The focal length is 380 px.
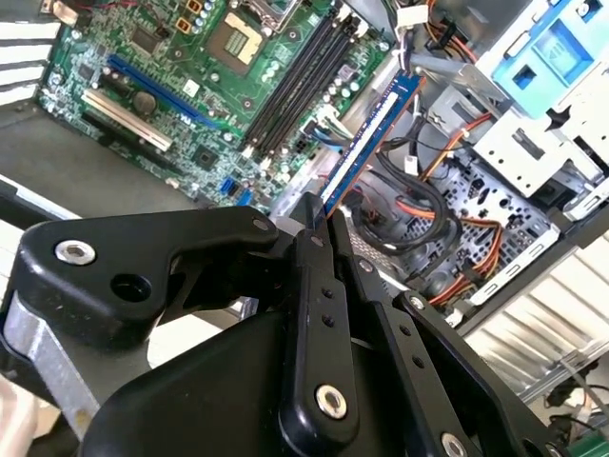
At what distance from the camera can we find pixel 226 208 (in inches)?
4.30

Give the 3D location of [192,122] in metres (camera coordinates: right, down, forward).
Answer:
(-0.110, -0.105, 0.373)

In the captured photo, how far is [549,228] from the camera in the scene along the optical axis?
0.273 m

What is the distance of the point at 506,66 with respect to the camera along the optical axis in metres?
0.220

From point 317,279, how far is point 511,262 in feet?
0.804

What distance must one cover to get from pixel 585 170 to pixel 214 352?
292 mm

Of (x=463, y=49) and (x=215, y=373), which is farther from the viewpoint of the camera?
(x=463, y=49)

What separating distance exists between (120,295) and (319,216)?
80 mm

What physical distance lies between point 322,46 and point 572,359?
0.588 meters

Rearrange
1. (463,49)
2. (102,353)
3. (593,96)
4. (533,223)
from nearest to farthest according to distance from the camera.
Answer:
1. (102,353)
2. (593,96)
3. (533,223)
4. (463,49)

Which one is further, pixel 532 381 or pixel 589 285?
pixel 532 381

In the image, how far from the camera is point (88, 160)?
0.345 metres

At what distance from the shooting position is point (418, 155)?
0.382 m

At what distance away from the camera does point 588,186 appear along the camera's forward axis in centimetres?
26.4

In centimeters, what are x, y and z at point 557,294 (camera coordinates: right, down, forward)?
(34.8, 9.2, 51.2)

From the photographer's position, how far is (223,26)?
33.4 centimetres

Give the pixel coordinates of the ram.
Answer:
(366, 143)

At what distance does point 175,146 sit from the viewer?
15.07 inches
